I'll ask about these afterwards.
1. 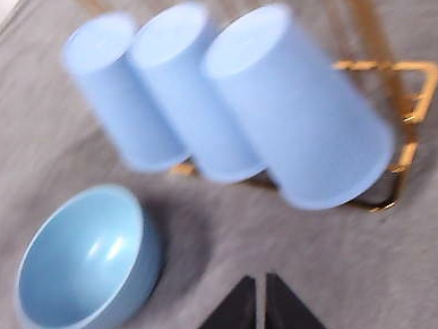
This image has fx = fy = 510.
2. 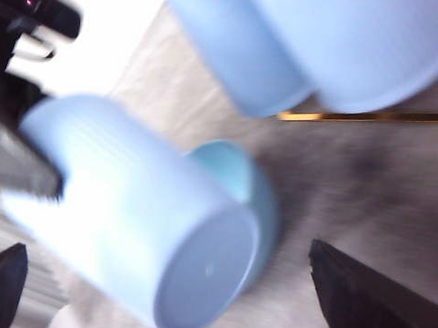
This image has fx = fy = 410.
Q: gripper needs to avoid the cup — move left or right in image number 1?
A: left
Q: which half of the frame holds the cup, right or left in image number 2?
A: left
